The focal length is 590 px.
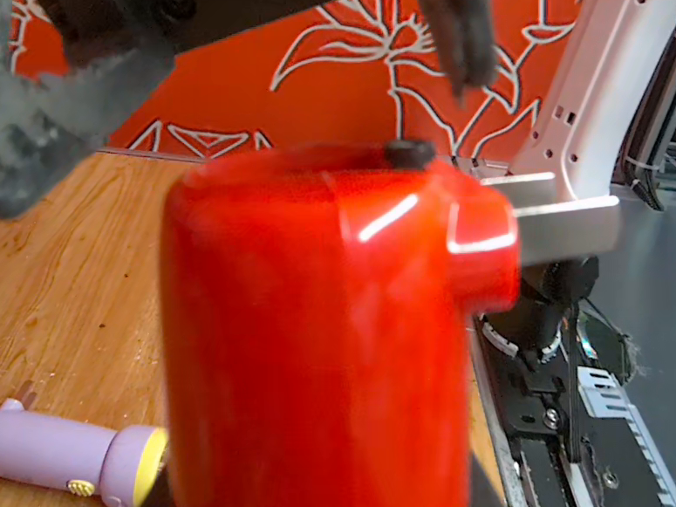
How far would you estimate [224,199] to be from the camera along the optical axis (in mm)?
61

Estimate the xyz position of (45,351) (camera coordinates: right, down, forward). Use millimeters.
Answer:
(-232, 69, 478)

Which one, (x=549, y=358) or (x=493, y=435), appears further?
(x=549, y=358)

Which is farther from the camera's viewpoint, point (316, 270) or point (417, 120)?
point (417, 120)

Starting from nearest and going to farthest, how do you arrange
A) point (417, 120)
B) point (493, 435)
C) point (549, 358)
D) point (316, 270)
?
point (316, 270)
point (493, 435)
point (549, 358)
point (417, 120)

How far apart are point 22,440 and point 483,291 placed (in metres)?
0.400

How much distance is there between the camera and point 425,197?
63 millimetres

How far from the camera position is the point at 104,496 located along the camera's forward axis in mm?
380

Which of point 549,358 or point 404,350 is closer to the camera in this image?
point 404,350

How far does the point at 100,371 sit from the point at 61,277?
117mm

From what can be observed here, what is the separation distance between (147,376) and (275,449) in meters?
0.440

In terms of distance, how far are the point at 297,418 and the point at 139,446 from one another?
35.3 centimetres

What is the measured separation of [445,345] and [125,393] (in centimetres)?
43.9

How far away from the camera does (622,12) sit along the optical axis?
0.363m

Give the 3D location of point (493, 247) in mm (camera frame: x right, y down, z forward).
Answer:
(17, -1, 65)

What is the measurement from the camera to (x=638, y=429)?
0.501 metres

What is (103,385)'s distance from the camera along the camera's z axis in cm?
46.3

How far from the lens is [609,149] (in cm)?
41.8

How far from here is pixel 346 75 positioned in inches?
29.45

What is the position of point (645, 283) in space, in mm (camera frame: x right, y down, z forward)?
(325, 24, 644)

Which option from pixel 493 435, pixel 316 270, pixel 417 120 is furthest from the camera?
pixel 417 120

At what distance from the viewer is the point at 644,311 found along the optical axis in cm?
61.1
